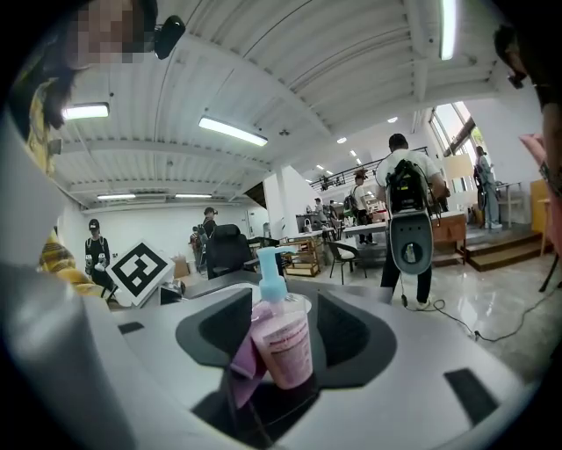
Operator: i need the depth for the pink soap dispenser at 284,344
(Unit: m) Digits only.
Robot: 0.10
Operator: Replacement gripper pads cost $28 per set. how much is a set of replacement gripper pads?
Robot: $28 per set
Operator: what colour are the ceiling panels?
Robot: The ceiling panels are white.
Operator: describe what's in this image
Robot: A fisheye view from a gripper holding a pump bottle, in a bright workshop-like room with several people, desks and chairs.
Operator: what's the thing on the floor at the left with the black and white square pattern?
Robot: A fiducial marker board
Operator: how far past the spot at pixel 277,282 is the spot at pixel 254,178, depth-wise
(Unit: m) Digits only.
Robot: 3.92
